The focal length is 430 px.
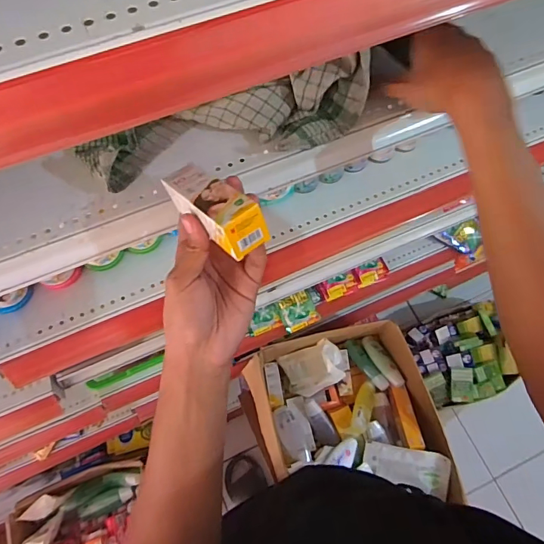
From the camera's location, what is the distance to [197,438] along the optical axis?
36.0 centimetres

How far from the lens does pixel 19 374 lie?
0.52 meters

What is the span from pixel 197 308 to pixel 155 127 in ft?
0.67

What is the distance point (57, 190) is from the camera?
0.41 metres

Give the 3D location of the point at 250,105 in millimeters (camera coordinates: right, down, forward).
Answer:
(-20, -154, 401)

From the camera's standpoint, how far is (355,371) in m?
1.04

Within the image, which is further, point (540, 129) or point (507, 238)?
point (540, 129)

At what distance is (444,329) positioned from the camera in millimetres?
1320

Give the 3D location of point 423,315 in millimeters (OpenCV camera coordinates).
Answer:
(516, 147, 1475)

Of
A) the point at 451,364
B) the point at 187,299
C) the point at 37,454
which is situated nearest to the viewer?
the point at 187,299

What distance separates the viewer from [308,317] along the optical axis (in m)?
0.88

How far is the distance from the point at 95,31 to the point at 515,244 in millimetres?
331

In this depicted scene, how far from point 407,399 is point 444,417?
2.263 ft

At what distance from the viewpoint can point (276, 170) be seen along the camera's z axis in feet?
1.41

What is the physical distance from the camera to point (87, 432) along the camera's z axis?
1076mm

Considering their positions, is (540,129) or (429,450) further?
(429,450)

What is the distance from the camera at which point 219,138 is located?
43.3cm

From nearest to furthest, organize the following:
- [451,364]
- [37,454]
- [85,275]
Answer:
[85,275], [37,454], [451,364]

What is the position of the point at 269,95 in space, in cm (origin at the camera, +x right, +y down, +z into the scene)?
(-0.2, -16.3, 39.8)

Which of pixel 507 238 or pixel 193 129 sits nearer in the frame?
pixel 507 238

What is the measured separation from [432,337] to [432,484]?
1.766 ft

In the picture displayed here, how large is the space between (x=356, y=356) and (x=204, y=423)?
0.70 metres

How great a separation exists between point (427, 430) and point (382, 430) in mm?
95
